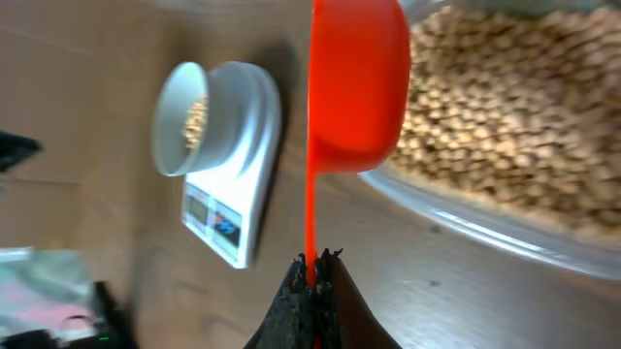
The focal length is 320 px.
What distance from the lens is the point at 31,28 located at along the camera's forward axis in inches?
32.15

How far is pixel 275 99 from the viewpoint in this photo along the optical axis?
0.33 meters

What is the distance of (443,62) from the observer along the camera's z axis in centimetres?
17.0

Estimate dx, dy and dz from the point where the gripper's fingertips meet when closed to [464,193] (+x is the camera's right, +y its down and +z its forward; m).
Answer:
(0.081, -0.024, 0.067)

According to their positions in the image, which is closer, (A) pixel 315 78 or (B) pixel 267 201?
(A) pixel 315 78

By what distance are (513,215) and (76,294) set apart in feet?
4.30

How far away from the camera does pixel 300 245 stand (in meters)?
0.30

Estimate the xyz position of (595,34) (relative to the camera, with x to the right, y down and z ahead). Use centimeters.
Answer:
(12.3, -5.9, 13.4)

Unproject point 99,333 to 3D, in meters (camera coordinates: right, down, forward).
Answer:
(-0.389, 0.300, 0.583)

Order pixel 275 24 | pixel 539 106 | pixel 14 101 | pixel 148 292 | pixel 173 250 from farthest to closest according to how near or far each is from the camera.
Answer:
pixel 14 101
pixel 148 292
pixel 173 250
pixel 275 24
pixel 539 106

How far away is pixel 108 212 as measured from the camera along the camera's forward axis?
2.492 feet

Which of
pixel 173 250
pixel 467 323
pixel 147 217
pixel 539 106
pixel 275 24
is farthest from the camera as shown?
pixel 147 217

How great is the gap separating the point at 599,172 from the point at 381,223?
139 millimetres

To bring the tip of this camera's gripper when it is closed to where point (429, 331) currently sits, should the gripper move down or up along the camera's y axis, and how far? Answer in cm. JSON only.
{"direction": "down", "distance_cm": 7.3}

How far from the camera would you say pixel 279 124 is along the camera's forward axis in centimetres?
33.0

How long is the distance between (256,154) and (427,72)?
7.78 inches

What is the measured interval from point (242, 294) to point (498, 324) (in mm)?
262

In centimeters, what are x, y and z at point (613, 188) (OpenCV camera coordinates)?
(12.5, 0.6, 12.8)

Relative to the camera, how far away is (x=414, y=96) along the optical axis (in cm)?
17.9

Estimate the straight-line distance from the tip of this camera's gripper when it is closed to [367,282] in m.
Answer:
0.17

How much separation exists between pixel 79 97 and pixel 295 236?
94.0cm

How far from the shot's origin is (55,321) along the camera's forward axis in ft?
3.35

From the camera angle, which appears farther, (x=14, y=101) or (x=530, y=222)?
(x=14, y=101)

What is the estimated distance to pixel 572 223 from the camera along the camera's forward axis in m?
0.13

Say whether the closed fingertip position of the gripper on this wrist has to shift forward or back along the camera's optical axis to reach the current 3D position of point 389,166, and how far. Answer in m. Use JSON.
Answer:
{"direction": "forward", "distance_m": 0.089}

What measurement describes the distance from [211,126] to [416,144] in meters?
0.19

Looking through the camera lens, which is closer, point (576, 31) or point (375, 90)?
point (375, 90)
